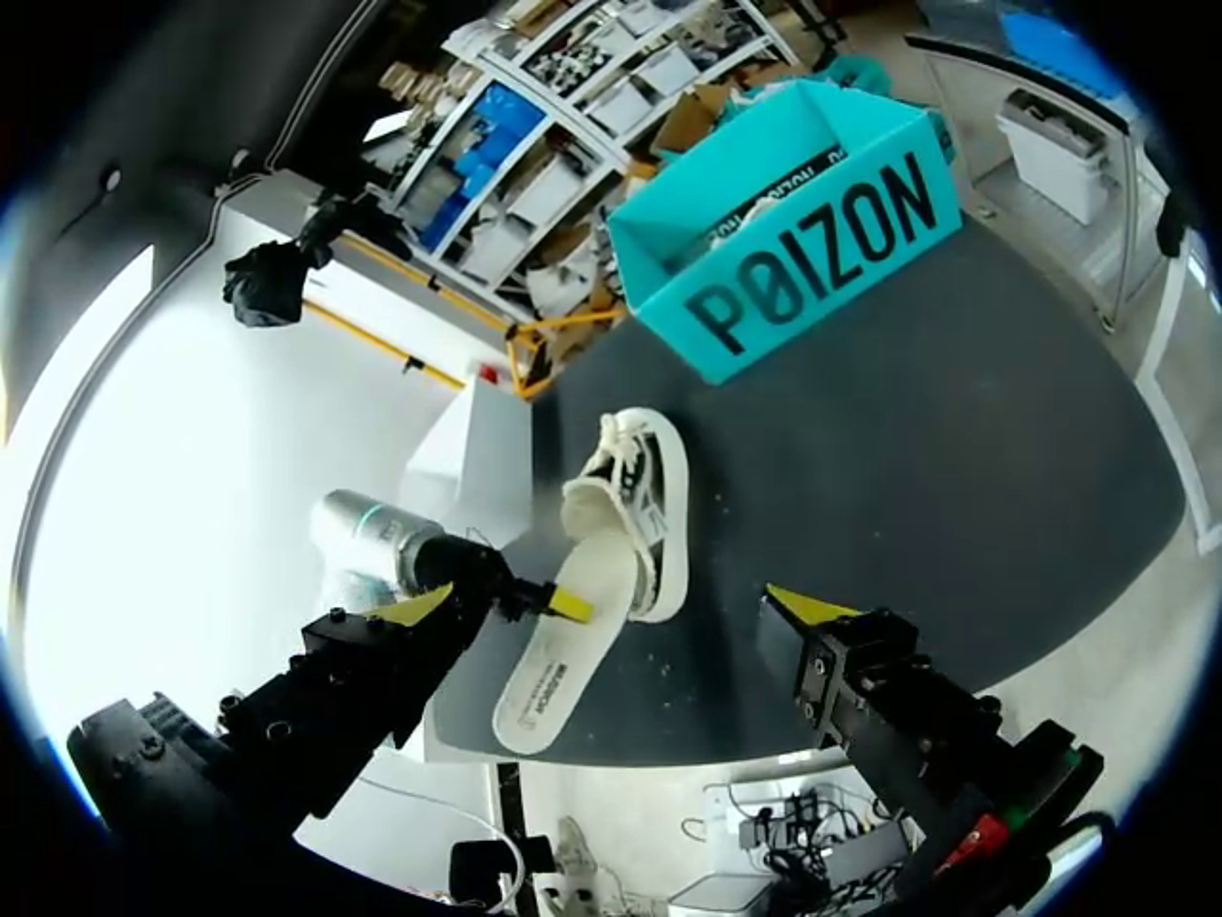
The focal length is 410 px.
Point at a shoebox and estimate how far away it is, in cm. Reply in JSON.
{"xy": [812, 195], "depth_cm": 27.9}
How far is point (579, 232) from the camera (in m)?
2.327
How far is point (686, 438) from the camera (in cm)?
48.7
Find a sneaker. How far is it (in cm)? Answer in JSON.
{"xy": [631, 488], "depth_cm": 40.7}
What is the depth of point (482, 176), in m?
1.731
